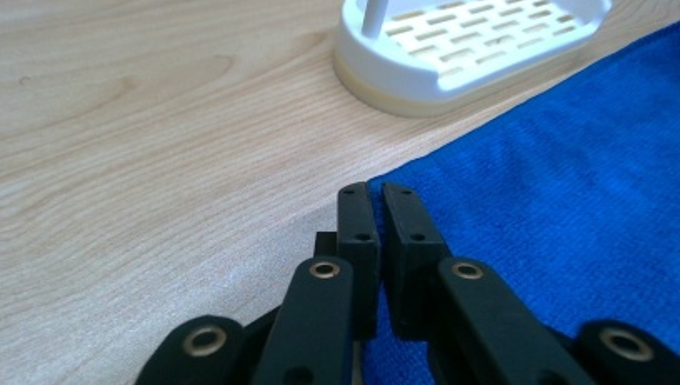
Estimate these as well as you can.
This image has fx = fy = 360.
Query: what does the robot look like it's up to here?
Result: it looks like it may be about to grab or fold the cloth by its corner, but the photo alone doesn't make it certain.
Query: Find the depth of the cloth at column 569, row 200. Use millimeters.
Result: ~133 mm.
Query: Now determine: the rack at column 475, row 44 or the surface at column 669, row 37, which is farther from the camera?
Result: The surface at column 669, row 37.
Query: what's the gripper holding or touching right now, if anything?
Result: it doesn't seem to be holding anything, though its tips are right over a corner of the blue cloth.
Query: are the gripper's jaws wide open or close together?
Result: they're close together, with just a narrow gap between them.
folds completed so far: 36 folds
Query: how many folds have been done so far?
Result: 36 folds have been done so far.
